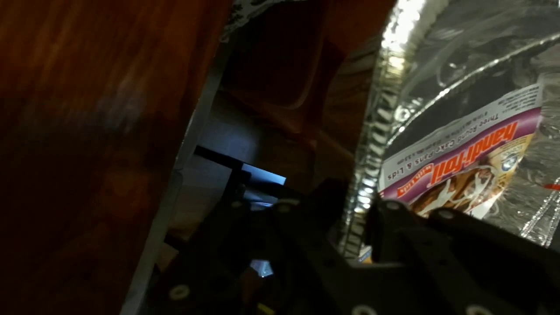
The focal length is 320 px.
Q1. What's the depth of pixel [258, 96] in this frame?
A1. 1.499 metres

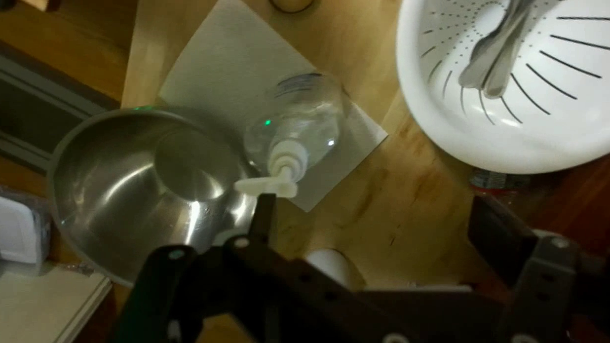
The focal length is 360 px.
Q2. What's the depth of pixel [235, 21] in this frame?
A2. 0.460 metres

